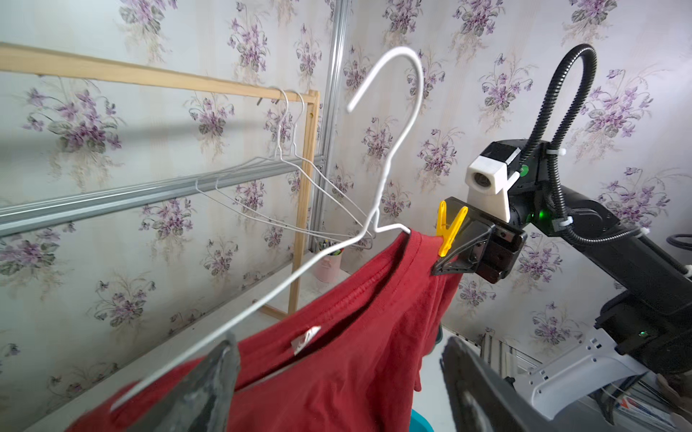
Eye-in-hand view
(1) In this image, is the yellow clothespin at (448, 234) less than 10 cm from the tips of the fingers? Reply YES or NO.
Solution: NO
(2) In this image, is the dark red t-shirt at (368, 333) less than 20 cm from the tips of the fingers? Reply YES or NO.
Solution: YES
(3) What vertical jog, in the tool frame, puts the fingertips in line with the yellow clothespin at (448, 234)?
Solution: down: 5.3 cm
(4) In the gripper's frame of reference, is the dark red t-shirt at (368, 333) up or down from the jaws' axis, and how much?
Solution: down: 10.2 cm
